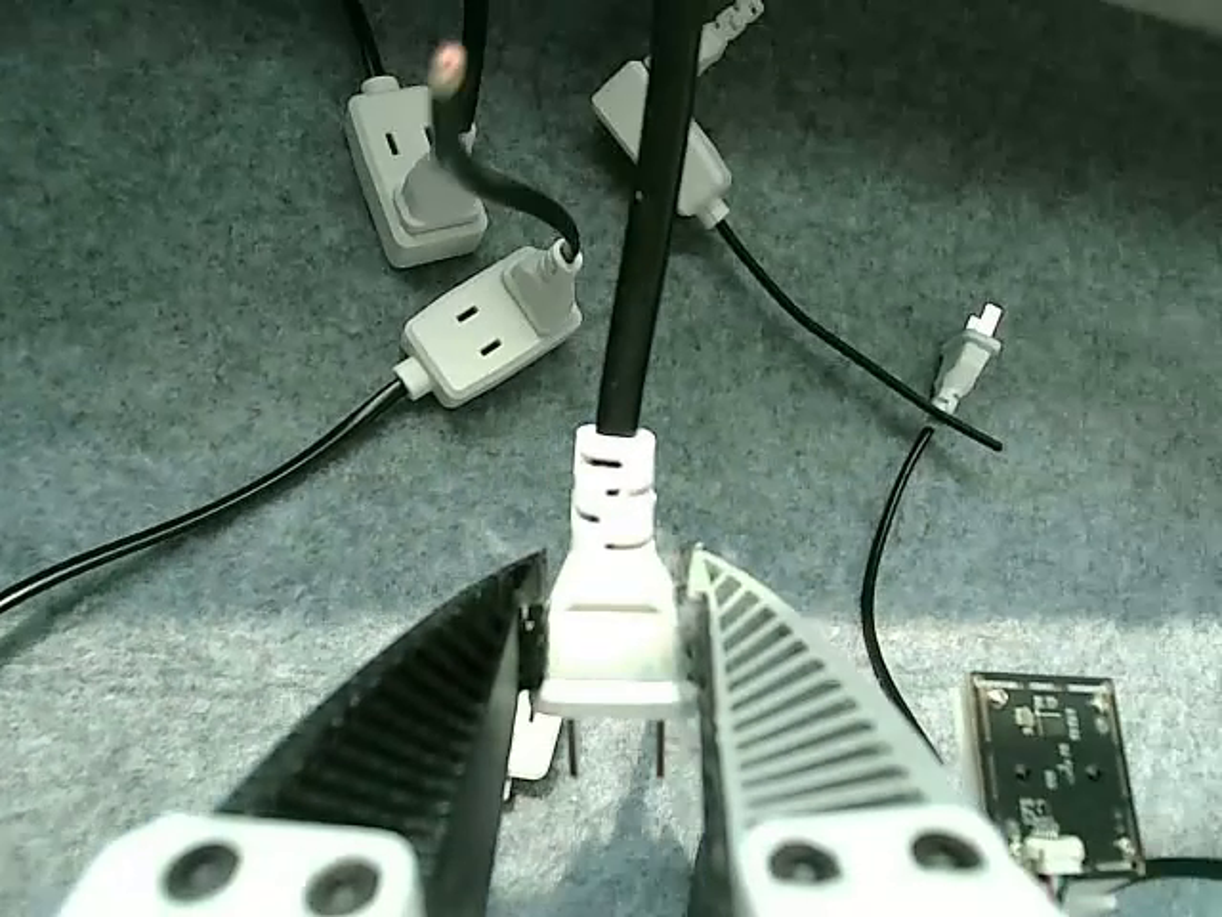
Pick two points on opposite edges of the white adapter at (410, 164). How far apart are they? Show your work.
Actual span ≈ 5.7 cm
Edges: (379, 77), (444, 256)
Span in pixels = sqrt((444 - 379)^2 + (256 - 77)^2) = 190 px
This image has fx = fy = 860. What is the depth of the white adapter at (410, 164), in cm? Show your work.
Depth = focal length * actual span / span in pixels = 860 * 5.7 / 190 = 25.8 cm
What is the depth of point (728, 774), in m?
0.09
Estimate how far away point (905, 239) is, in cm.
33.1
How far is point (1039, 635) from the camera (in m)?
0.32
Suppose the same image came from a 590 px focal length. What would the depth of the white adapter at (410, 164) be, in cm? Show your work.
Depth = focal length * actual span / span in pixels = 590 * 5.7 / 190 = 17.7 cm
